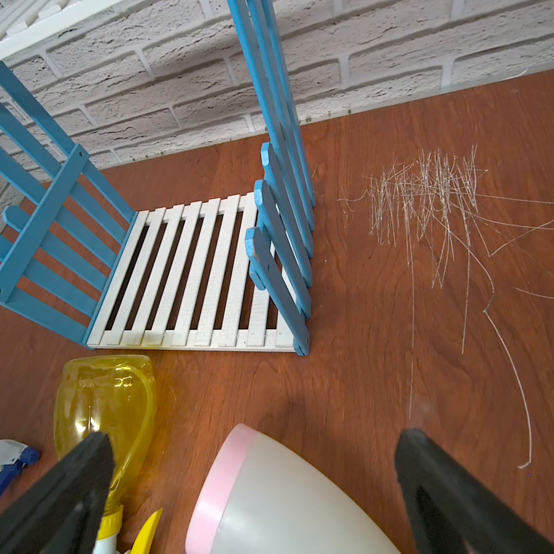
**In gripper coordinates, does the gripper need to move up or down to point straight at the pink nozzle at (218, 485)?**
For pointing at the pink nozzle at (218, 485), the required vertical shift in the end effector's frame is down.

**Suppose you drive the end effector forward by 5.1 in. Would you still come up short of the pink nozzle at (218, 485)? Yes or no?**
no

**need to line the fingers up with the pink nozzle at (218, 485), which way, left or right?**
That's left.

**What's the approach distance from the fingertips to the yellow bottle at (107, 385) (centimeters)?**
Estimated 15.1 cm.

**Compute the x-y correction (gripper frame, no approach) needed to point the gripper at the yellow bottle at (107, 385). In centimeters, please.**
The gripper should go 14.0 cm left and 12.9 cm down.

